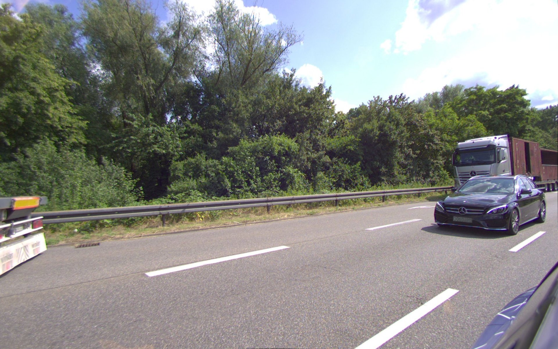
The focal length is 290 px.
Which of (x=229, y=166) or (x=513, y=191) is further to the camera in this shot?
(x=229, y=166)

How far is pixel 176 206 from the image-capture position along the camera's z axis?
362 inches

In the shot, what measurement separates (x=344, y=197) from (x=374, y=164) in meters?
8.09

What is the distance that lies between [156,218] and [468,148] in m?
19.0

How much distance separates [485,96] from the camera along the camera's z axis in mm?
44152

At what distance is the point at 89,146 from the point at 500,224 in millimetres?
23974

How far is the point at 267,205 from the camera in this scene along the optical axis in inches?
444

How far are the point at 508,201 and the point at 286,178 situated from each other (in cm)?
1072

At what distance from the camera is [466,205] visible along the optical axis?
7.45 meters

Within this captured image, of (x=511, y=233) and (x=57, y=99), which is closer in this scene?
(x=511, y=233)

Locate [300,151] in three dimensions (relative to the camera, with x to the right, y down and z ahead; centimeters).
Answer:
(165, -122, 1886)

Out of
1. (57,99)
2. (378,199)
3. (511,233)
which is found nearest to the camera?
(511,233)

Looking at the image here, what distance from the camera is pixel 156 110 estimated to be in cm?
2519

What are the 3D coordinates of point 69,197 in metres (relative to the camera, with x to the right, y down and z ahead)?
(-8.51, 1.05, 11.92)

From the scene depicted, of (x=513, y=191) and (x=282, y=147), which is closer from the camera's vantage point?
(x=513, y=191)

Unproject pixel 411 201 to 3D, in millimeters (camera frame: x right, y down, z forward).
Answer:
(7866, 1712, 16616)

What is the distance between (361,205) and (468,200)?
7.12 metres

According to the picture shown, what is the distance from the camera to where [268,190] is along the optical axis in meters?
13.6

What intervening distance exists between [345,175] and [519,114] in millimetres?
35235

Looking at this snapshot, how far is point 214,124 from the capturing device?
26433 millimetres

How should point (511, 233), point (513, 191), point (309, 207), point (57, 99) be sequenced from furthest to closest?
point (57, 99), point (309, 207), point (513, 191), point (511, 233)

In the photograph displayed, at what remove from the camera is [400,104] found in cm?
2556

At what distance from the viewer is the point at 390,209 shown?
524 inches
